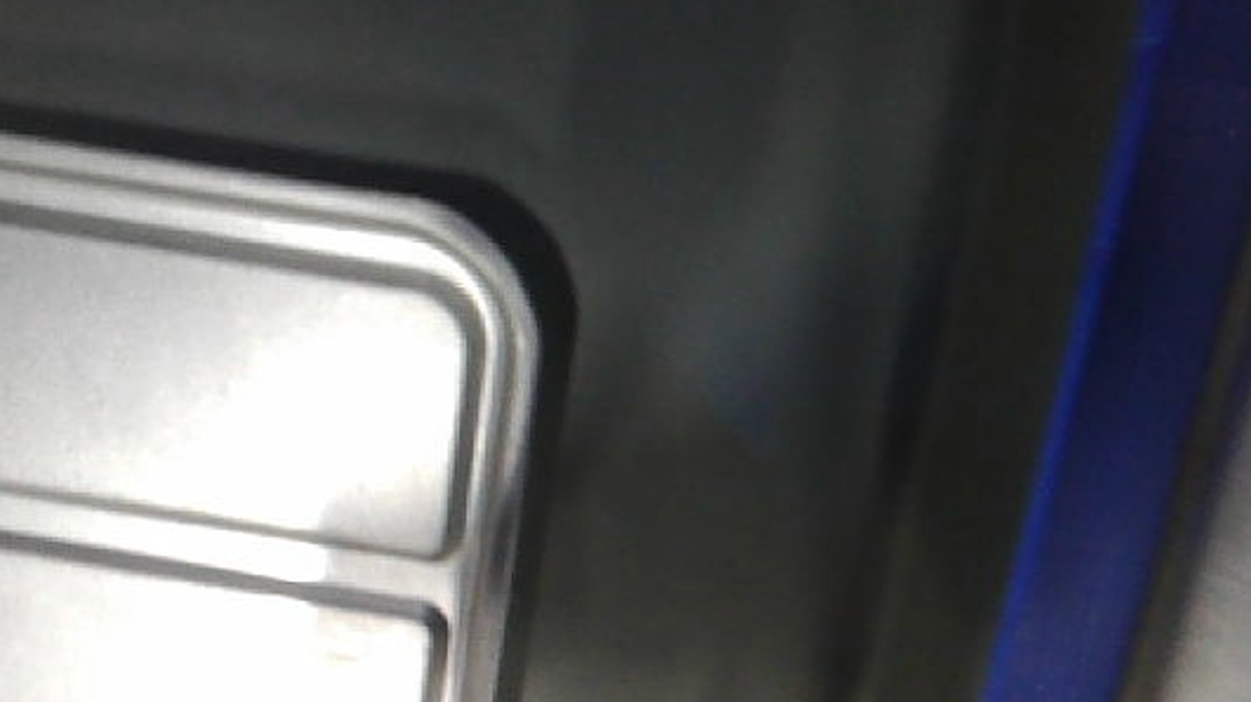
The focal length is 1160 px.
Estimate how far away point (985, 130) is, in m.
0.137
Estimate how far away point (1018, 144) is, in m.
0.134
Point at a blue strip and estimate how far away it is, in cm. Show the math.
Position in the image: (1129, 413)
Edge pixels: (1053, 404), (1189, 435)
Size in the image = √((1189 - 1053)² + (435 - 404)²) = 139 px
True size ≈ 1.7 cm
Depth = focal length × true size / size in the image = 1160 × 1.7 / 139 = 14.2 cm
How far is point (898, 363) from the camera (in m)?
0.146
